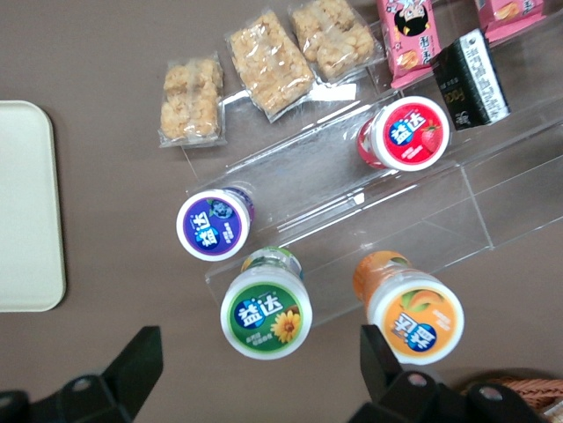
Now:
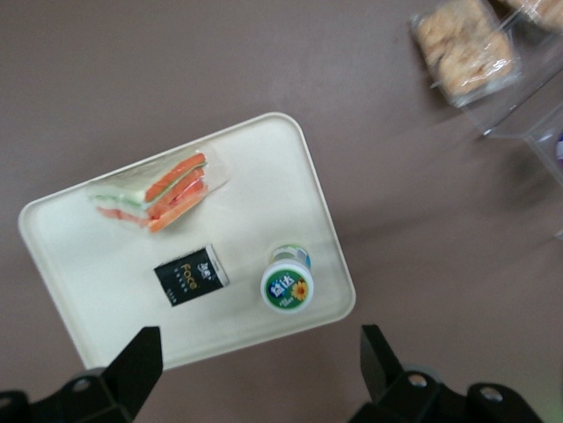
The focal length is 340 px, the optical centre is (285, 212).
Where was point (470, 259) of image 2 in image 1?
[179, 291]
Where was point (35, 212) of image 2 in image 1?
out of view
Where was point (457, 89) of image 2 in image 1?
[167, 131]
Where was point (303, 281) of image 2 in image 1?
out of view
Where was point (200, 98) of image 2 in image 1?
out of view
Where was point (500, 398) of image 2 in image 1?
on the gripper
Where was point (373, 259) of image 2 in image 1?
[94, 265]
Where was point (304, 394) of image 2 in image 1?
out of view
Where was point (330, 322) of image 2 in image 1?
[38, 312]
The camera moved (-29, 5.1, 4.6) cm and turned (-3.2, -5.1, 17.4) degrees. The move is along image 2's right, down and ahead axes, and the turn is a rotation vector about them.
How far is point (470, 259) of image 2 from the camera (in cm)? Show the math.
Same point in image 1: (179, 291)
Lens distortion: small
With the camera's turn undone = (179, 291) rotated by (3.2, 5.1, -17.4) degrees = (237, 293)
Disparity in x = 237 − 470 = -233 px
Pixels from centre = 237 − 285 = -48 px
Depth = (focal length × move right − pixels from centre × move ahead) / disparity = (340 × (-29) − (-48) × 4.6) / (-233) = (-9860 − (-220.8)) / (-233) = -9639.2 / (-233) = 41.4 cm
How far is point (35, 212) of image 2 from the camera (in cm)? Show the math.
Same point in image 1: out of view, so can't triangulate
Estimated depth ≈ 43.2 cm
